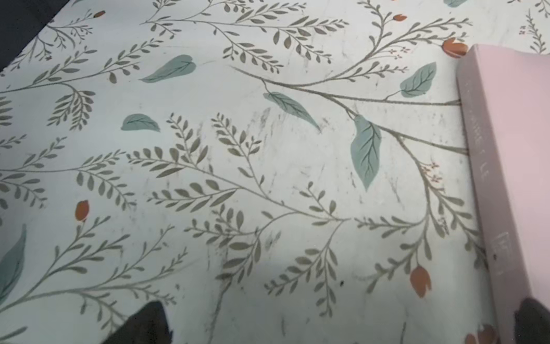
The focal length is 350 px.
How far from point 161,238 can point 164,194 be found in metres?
0.021

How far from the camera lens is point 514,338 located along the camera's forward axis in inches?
3.55

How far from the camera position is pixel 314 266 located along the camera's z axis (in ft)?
0.492

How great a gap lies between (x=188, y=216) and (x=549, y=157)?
15.9 cm

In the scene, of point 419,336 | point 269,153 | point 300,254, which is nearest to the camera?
point 419,336

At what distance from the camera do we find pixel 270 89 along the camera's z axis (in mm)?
202

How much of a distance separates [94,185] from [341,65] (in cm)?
14.1

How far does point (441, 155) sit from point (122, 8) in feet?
0.792

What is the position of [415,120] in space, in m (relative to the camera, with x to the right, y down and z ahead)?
(0.074, -0.025, 0.172)

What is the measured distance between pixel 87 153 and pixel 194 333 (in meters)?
0.108

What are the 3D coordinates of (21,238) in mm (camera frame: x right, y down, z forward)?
(-110, 25, 186)

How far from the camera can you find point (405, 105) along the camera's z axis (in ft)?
0.582

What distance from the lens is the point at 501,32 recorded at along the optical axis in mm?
189

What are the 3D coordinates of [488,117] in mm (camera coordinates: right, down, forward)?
(97, -23, 143)

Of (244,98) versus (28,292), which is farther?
(244,98)

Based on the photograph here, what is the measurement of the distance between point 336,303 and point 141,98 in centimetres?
15.3

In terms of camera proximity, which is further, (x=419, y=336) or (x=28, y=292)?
(x=28, y=292)

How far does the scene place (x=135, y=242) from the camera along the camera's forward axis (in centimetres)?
17.3

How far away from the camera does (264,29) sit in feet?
0.752

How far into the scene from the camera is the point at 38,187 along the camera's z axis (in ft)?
0.653

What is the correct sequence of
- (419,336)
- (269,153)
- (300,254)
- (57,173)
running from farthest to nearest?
(57,173) > (269,153) > (300,254) > (419,336)

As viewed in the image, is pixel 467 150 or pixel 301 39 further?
pixel 301 39

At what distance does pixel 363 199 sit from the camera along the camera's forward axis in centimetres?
15.8
